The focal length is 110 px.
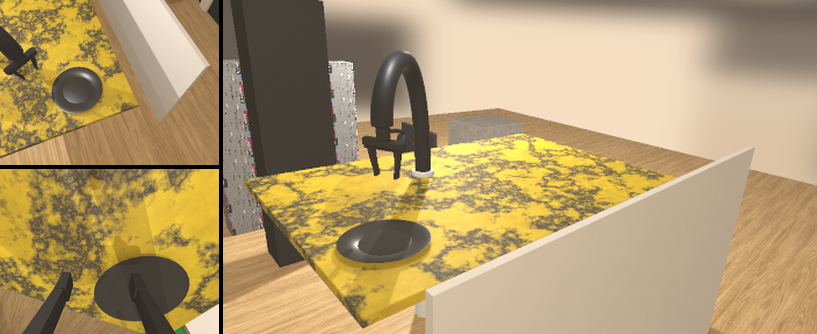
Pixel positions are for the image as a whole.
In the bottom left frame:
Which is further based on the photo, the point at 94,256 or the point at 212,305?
the point at 212,305

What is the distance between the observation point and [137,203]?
0.204m

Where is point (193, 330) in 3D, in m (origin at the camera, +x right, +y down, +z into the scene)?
(0.430, 0.401, 0.617)

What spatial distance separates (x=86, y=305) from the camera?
1.141ft

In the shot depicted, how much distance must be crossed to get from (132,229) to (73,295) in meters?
0.248

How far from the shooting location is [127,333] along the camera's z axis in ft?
6.034

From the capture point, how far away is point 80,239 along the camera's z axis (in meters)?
0.234

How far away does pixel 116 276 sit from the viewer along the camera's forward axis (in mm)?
279

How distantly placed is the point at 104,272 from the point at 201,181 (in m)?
0.248

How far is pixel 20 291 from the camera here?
304mm

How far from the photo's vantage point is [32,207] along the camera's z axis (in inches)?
7.68

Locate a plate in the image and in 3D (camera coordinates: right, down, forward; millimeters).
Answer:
[156, 278], at (119, 69, 297)

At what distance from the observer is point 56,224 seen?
0.703 ft

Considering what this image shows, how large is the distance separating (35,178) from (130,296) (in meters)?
0.347

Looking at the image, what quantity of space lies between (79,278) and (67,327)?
185.9cm

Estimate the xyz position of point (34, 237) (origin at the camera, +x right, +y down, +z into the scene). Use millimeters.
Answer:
(-161, -29, 226)

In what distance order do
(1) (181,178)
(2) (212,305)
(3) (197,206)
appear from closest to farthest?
(1) (181,178), (3) (197,206), (2) (212,305)
